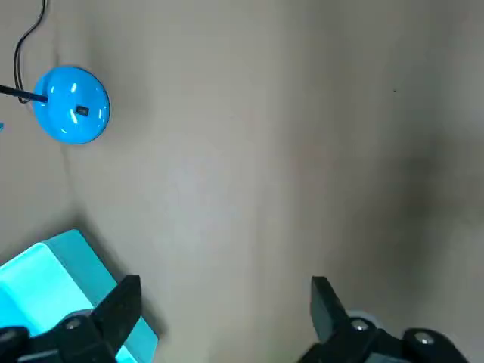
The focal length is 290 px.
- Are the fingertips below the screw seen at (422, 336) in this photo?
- No.
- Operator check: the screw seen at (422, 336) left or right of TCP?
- Looks like right.
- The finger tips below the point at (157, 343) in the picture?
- No.
